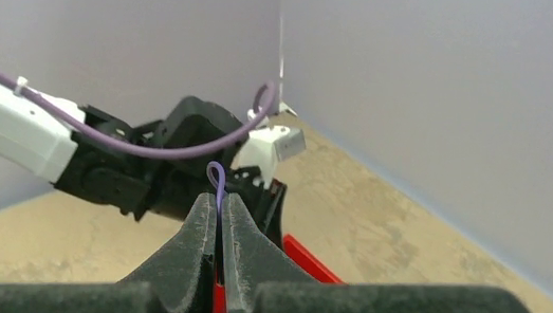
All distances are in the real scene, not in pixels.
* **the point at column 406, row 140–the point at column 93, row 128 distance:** 21.4 in
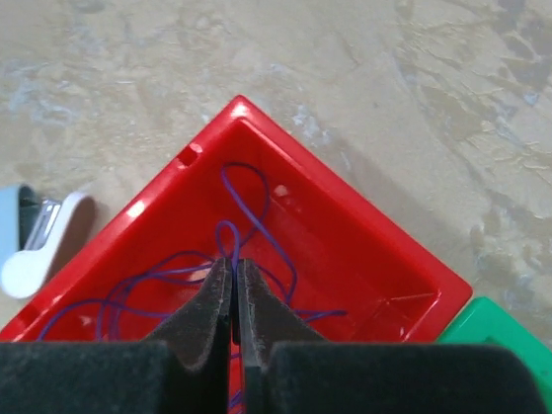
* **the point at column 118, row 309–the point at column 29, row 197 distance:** 3.8 in
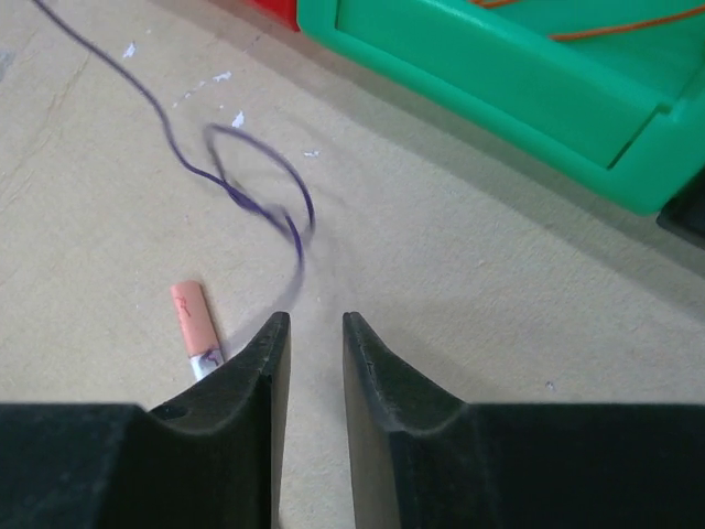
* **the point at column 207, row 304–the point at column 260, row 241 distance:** 1.4 in
